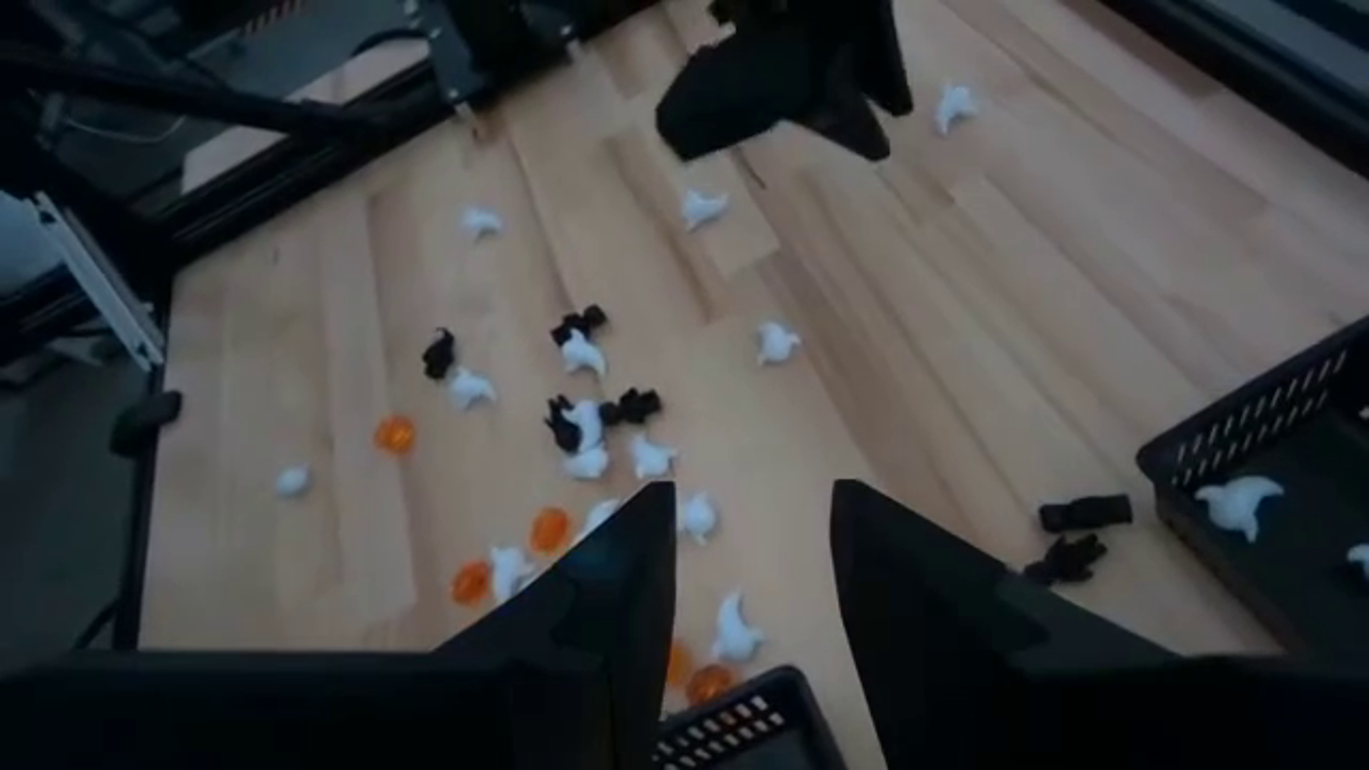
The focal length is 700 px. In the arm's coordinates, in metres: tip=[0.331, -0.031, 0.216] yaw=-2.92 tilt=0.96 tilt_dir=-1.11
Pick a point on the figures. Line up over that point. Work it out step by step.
Figures: pixel (582, 418)
Going straight down, the gripper lands at: (884, 707)
Gap right in the image ~ -0.144 m
Gap up in the image ~ 0.154 m
Image right, in the arm's axes = (cos(yaw), sin(yaw)) = (cos(-2.92), sin(-2.92)) = (-0.976, -0.220)
Image up, in the arm's axes = (-sin(yaw), cos(yaw)) = (0.220, -0.976)
Move = gap right * image right + gap up * image up = -0.144 * (-0.976, -0.220) + 0.154 * (0.220, -0.976) = (0.174, -0.119) m
New position = tip + move = (0.331, -0.031) + (0.174, -0.119) = (0.505, -0.150) m
Length of the move = sqrt(0.174**2 + (-0.119)**2) = 0.211 m
Already lined up (within 0.02 m)? 0.211 >= 0.02, so no
